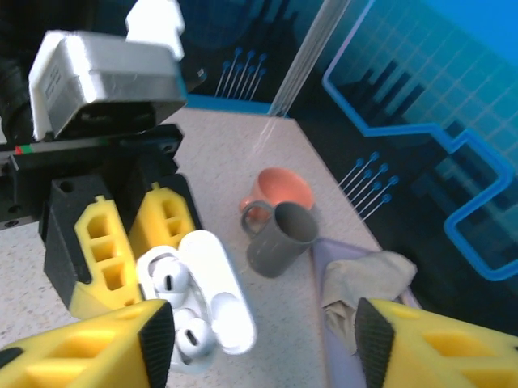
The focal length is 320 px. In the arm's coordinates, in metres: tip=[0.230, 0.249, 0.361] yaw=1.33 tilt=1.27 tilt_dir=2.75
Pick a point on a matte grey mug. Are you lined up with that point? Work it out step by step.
Matte grey mug: at (279, 238)
Going straight down, the gripper lands at: (201, 375)
Error right in the picture ≈ 0.141 m
Error up in the picture ≈ 0.245 m
Picture right, in the arm's axes = (cos(yaw), sin(yaw)) = (cos(1.33), sin(1.33)) = (0.238, 0.971)
Picture up, in the arm's axes = (-sin(yaw), cos(yaw)) = (-0.971, 0.238)
Move = error right * picture right + error up * picture up = 0.141 * (0.238, 0.971) + 0.245 * (-0.971, 0.238) = (-0.204, 0.195) m
Goal = tip + move = (0.230, 0.249) + (-0.204, 0.195) = (0.026, 0.444) m
Length of the move = sqrt((-0.204)^2 + 0.195^2) = 0.282 m
Lined up (within 0.02 m)? 0.282 >= 0.02, so no
